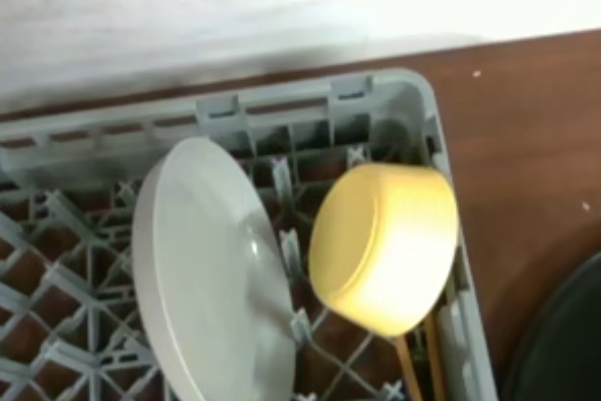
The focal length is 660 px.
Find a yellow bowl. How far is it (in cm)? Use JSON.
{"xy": [386, 235], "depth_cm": 39.5}
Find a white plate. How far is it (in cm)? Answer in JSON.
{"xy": [208, 265], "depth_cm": 42.9}
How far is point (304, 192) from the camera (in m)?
0.54
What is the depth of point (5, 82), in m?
0.54
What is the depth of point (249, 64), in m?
0.57
